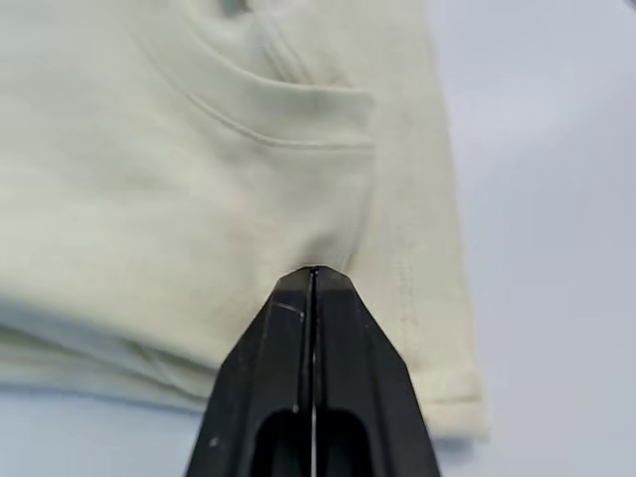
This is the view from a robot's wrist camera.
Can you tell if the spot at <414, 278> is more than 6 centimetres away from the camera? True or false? true
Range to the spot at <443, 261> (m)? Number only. 0.101
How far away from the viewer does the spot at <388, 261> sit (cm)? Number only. 10.0
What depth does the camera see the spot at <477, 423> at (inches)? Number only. 3.1
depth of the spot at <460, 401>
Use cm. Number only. 8.1
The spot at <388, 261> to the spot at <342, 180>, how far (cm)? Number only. 3.2
